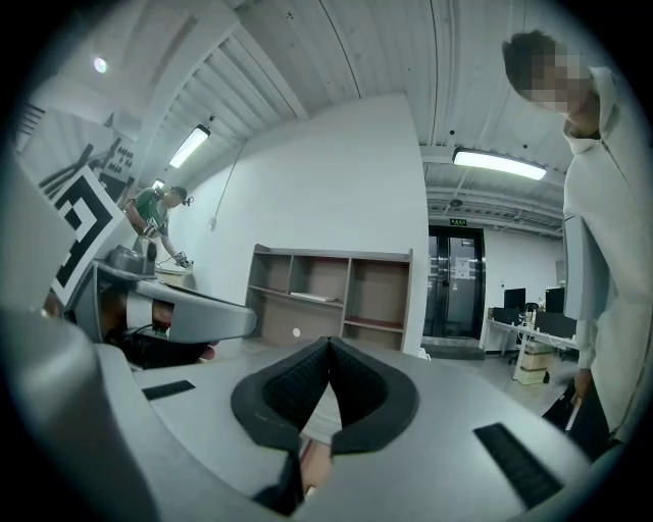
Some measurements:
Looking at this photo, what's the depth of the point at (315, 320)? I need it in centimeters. 80.6 cm
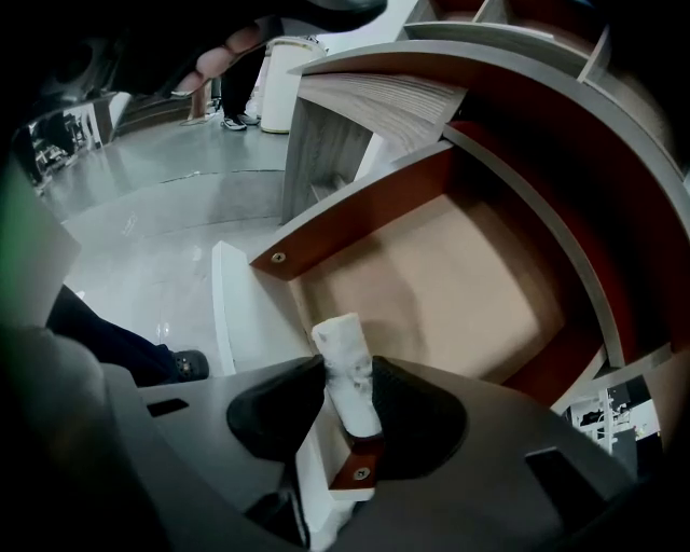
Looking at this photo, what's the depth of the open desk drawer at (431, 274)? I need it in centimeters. 12.9 cm
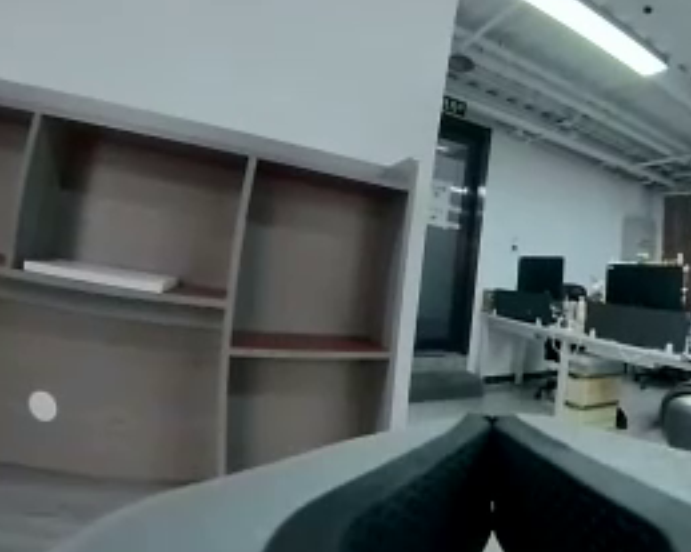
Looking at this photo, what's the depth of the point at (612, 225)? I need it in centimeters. 416.2 cm
